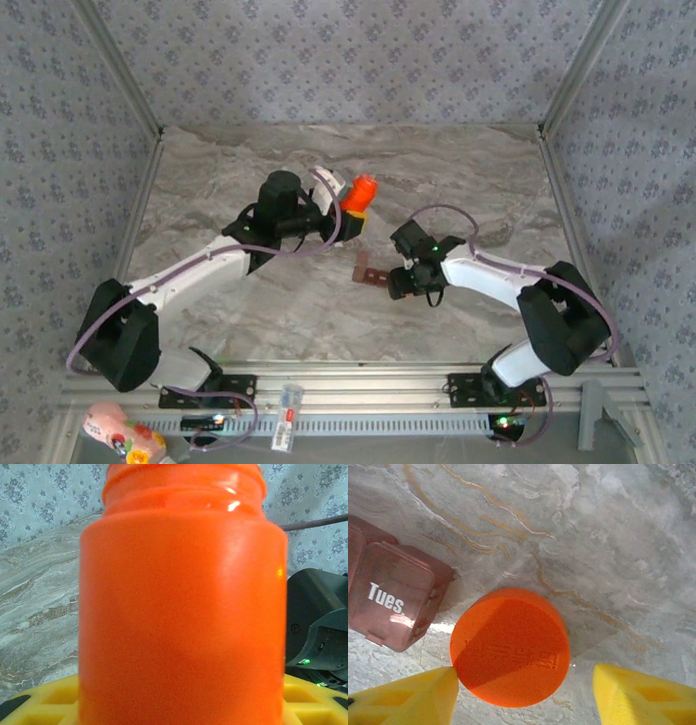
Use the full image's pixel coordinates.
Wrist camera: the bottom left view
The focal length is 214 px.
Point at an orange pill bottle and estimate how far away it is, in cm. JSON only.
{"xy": [183, 600], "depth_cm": 4.4}
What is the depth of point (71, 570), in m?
0.445
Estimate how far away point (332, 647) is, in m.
0.138
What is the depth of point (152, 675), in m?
0.045
